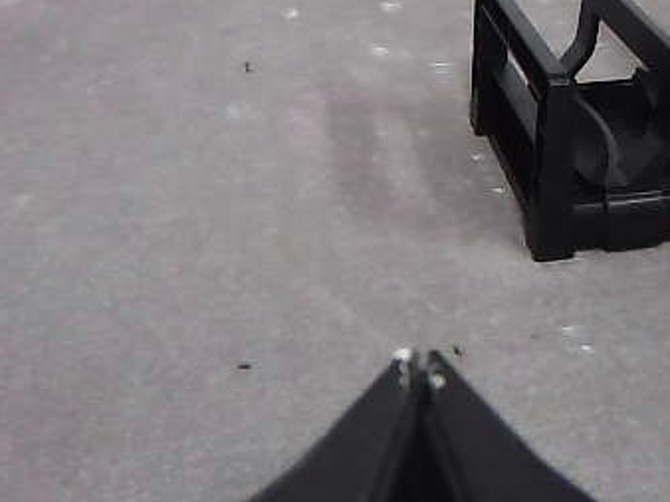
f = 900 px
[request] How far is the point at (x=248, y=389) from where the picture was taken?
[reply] 0.306 meters from the camera.
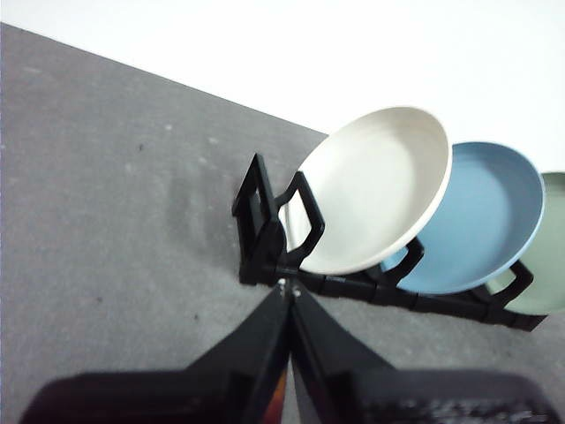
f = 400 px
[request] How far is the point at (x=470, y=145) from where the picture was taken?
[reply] 0.493 meters from the camera.
